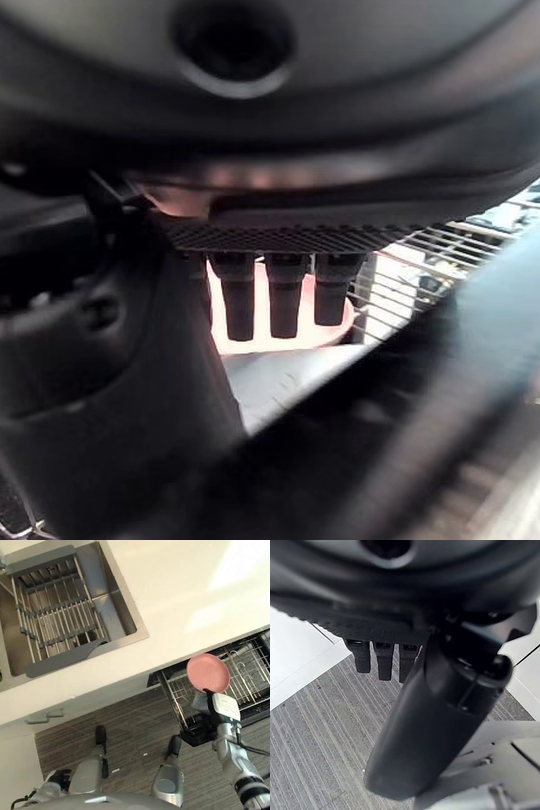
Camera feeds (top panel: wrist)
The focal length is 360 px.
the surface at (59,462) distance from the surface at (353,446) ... 51 mm.
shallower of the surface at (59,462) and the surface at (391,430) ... The surface at (59,462).
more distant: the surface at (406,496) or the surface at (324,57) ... The surface at (406,496).
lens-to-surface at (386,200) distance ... 65 mm.
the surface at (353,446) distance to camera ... 70 mm.
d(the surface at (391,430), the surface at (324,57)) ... 69 mm.
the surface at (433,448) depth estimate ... 73 mm.
